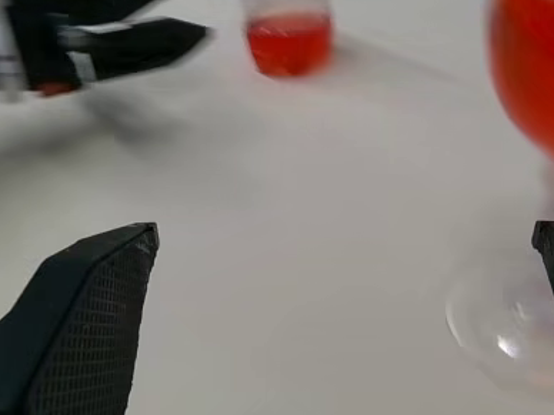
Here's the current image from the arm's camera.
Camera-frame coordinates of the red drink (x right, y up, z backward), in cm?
(0.1, 9.4, -37.3)
